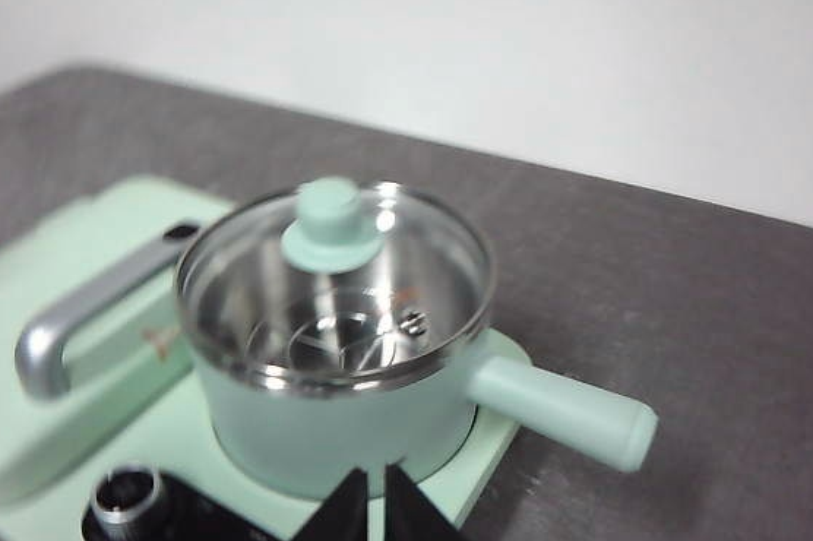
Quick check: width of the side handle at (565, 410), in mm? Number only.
29
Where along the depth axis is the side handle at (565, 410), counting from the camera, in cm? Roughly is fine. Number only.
29
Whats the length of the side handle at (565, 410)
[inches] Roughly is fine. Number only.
3
